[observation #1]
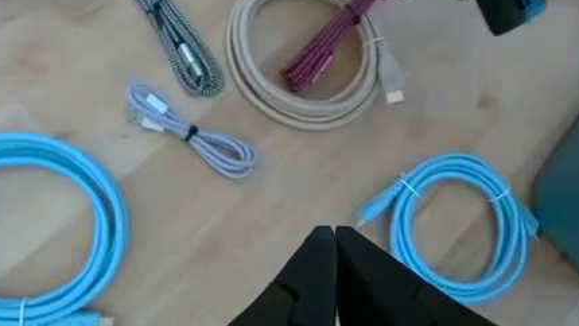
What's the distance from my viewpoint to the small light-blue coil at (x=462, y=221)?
403 millimeters
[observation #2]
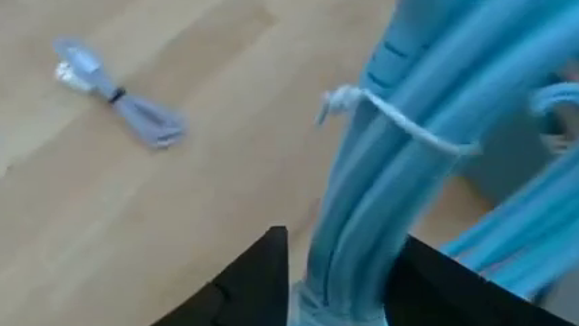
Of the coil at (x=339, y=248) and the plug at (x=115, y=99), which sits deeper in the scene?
the plug
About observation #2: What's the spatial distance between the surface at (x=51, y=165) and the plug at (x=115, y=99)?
68 millimeters
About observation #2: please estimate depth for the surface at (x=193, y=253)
339 millimeters
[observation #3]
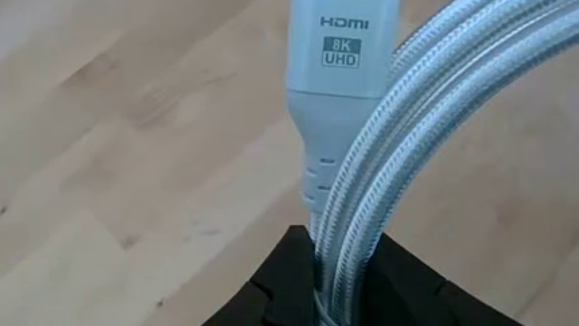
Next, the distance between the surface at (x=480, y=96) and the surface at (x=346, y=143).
29 millimeters
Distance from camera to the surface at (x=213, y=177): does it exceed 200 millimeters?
yes
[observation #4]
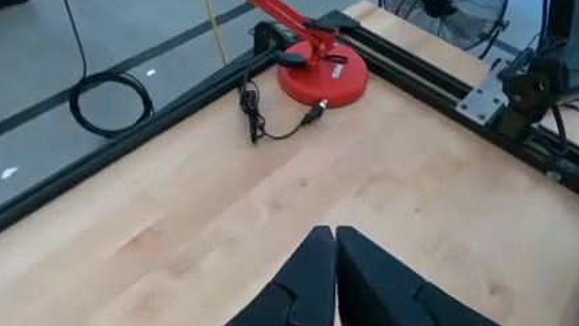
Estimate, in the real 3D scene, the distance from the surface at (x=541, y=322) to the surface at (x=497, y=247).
98 millimeters
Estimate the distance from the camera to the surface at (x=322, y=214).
558 millimeters
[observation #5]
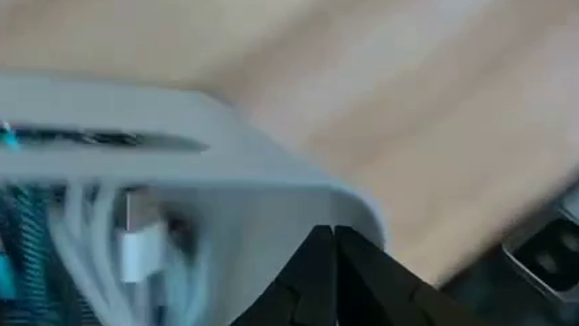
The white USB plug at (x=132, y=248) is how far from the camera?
156 millimeters
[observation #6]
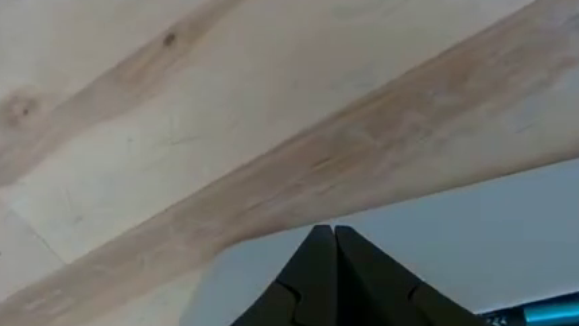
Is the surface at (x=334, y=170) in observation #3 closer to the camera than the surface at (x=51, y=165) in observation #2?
yes
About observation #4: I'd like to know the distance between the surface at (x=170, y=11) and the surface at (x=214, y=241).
1960 millimeters
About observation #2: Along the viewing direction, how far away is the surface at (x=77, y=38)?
350 millimeters
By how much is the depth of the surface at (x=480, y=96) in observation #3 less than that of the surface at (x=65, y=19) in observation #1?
243 millimeters
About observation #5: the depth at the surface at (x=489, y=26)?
189 millimeters
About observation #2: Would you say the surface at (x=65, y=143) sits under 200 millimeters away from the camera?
no
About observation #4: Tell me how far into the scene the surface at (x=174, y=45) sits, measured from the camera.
2033 millimeters
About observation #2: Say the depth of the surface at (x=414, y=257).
85 millimeters
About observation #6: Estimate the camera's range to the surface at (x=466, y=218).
142 millimeters
